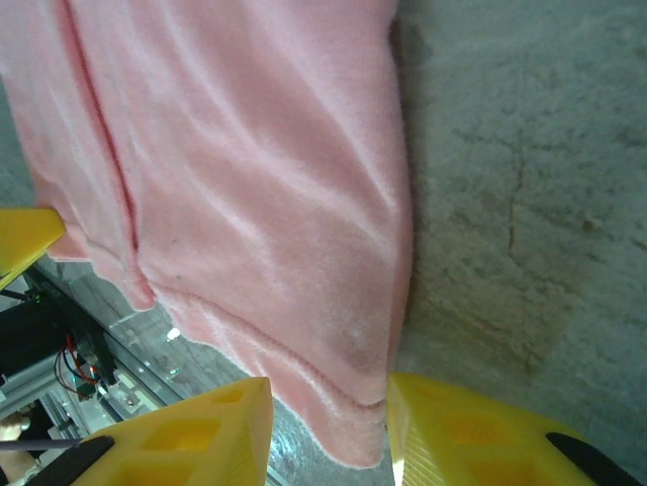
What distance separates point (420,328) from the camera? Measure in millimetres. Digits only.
89
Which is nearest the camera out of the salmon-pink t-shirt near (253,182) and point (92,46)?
salmon-pink t-shirt near (253,182)
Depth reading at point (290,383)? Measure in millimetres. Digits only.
120
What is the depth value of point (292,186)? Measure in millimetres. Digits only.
92
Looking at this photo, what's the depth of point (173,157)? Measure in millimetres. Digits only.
121
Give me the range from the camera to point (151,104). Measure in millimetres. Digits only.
118
